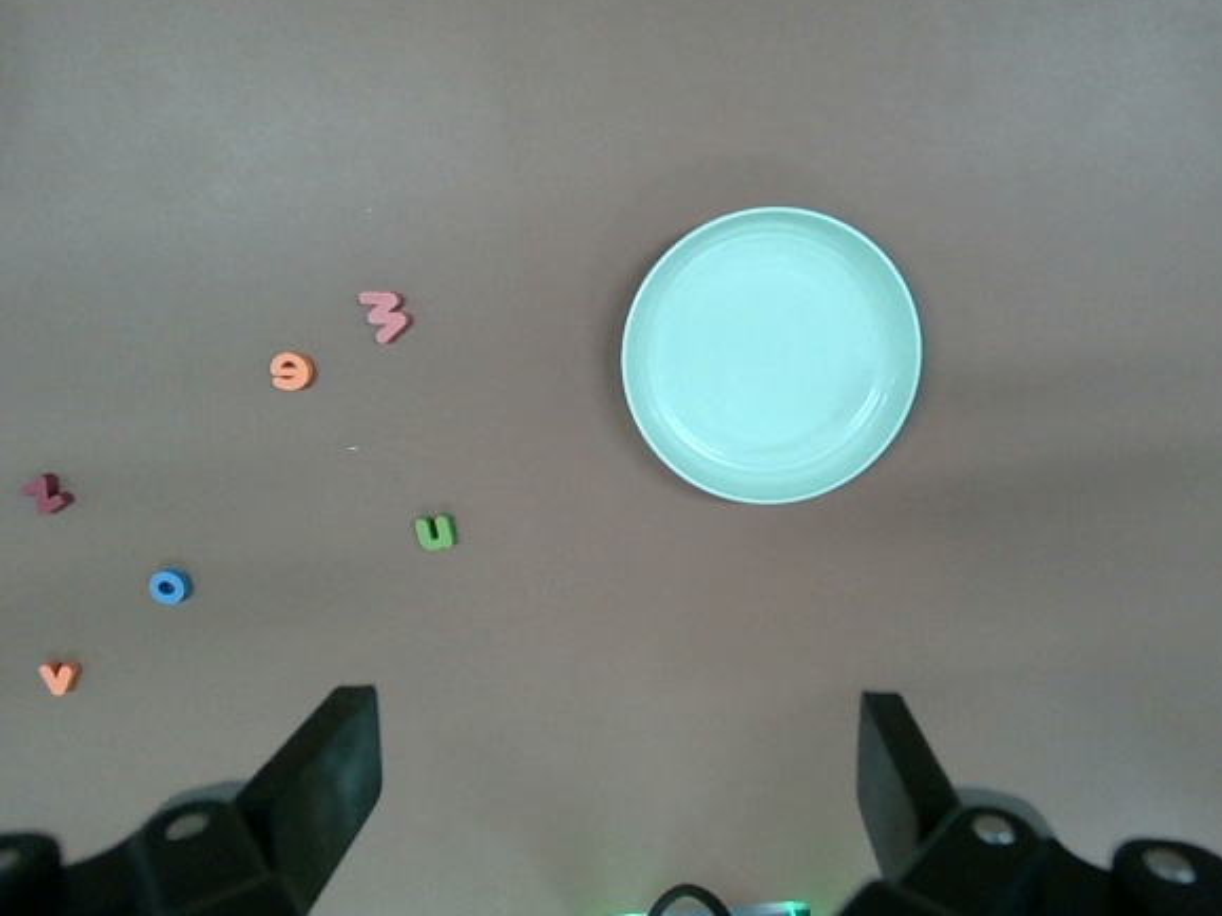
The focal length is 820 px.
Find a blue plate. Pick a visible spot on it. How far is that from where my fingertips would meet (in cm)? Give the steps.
Where the fingertips would meet: pixel (626, 710), depth ~ 16.4 cm
Blue plate: pixel (771, 334), depth ~ 55.6 cm
Forward = object depth - fingertip depth = 55.6 - 16.4 = 39.2 cm
Right of the fingertips ~ 7.2 cm
Down from the fingertips ~ -11.3 cm
Straight-line distance = sqrt(forward**2 + right**2 + down**2) = sqrt(39.2**2 + 7.2**2 + (-11.3)**2) = 41.4 cm
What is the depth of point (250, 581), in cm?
59.1
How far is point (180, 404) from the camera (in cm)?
55.9
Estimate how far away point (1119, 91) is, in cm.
53.1
